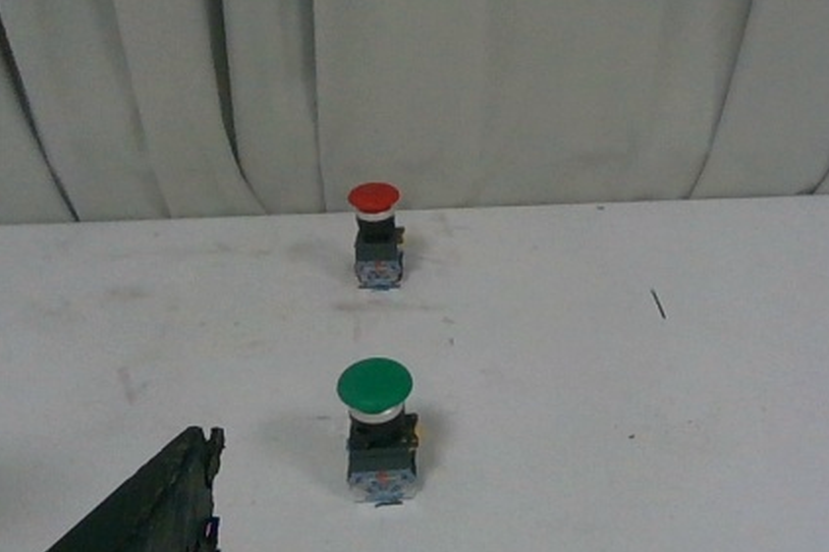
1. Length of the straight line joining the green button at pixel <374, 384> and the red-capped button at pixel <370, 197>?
21.3cm
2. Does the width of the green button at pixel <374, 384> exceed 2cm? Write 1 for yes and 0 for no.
1
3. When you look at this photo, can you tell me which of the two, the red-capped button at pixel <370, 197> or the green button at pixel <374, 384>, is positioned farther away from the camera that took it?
the red-capped button
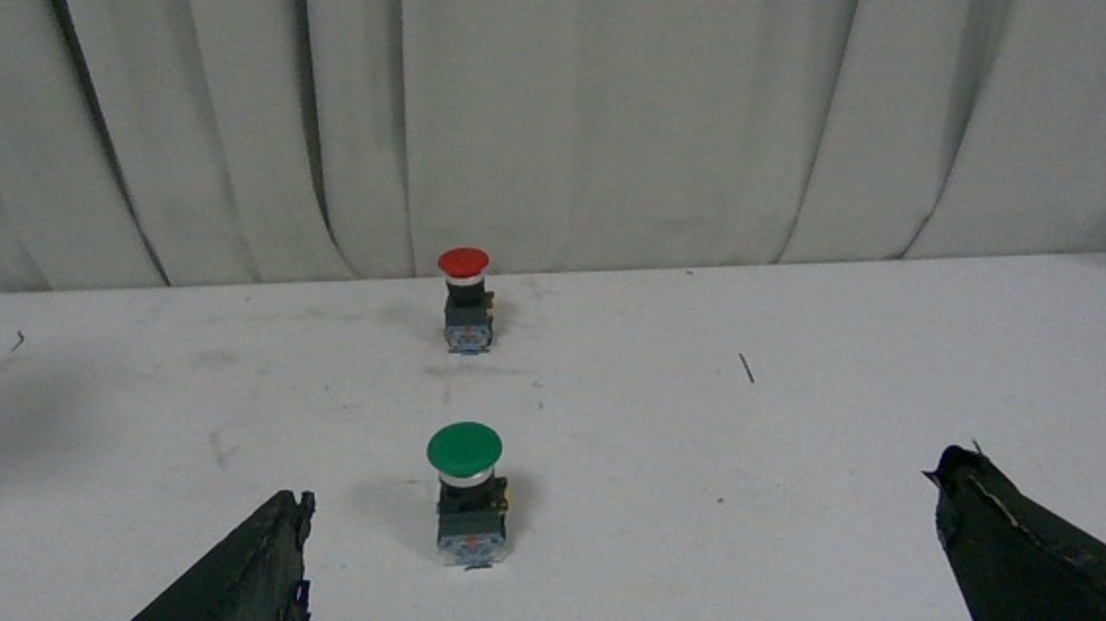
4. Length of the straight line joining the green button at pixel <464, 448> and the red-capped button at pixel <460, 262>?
21.3cm
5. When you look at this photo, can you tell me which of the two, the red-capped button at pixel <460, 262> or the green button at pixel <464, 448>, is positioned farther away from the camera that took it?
the red-capped button
